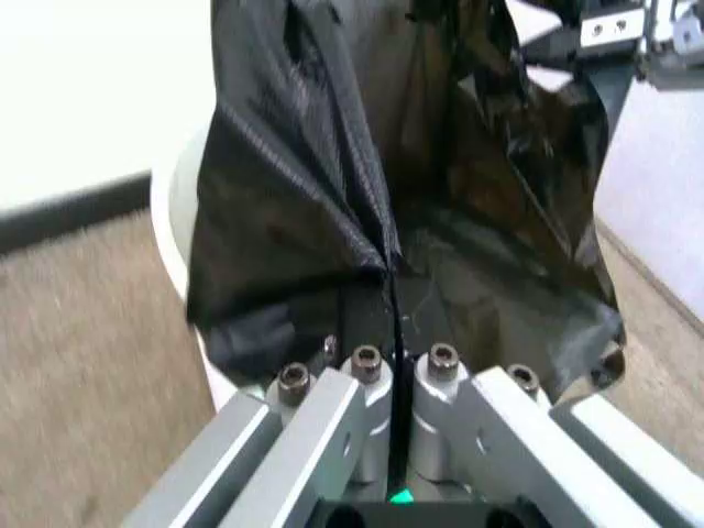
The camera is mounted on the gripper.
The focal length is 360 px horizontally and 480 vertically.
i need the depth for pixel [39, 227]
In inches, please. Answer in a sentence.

Relative to the camera, pixel [39, 227] sits at a depth of 19.3 inches.

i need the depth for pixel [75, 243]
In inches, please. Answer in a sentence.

Relative to the camera, pixel [75, 243] sits at a depth of 20.3 inches.

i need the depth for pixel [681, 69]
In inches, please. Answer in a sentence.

Relative to the camera, pixel [681, 69] sits at a depth of 7.4 inches.

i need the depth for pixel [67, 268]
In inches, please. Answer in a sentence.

Relative to the camera, pixel [67, 268] sits at a depth of 19.5 inches.

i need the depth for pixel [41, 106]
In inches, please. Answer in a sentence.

Relative to the camera, pixel [41, 106] sits at a depth of 16.5 inches.

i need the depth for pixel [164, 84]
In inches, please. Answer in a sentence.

Relative to the camera, pixel [164, 84] sits at a depth of 19.3 inches.

